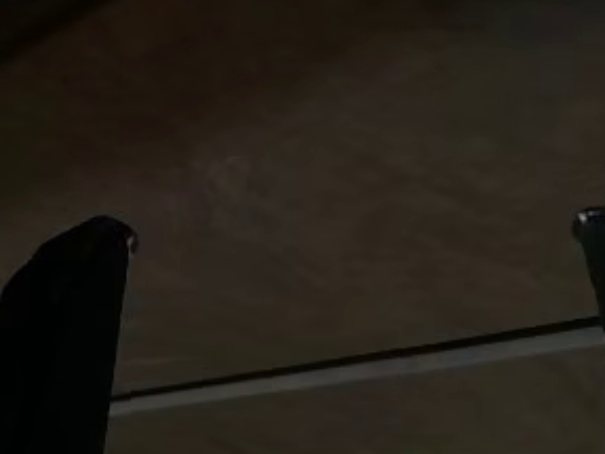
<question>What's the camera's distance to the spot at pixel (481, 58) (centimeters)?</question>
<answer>approx. 17 cm</answer>
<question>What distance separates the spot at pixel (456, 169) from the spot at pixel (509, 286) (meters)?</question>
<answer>approx. 0.06 m</answer>
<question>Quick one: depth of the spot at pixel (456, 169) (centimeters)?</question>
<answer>approx. 20 cm</answer>
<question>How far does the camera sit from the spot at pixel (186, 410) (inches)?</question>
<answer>approx. 15 in</answer>
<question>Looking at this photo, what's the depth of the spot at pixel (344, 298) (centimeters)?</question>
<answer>approx. 27 cm</answer>
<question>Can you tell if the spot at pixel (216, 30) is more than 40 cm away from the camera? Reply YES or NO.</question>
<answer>NO</answer>
